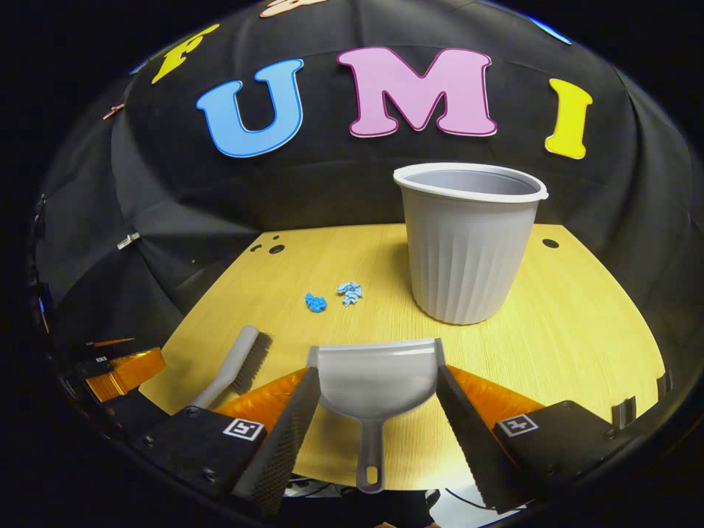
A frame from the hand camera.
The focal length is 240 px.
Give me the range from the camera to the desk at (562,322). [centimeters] roughly 28.1 cm
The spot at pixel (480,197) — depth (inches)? roughly 7.7 in
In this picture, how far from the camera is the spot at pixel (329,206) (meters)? roughly 0.640 m
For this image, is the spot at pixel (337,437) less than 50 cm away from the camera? yes
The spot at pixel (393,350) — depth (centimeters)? roughly 31.9 cm
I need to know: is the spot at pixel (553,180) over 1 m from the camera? no
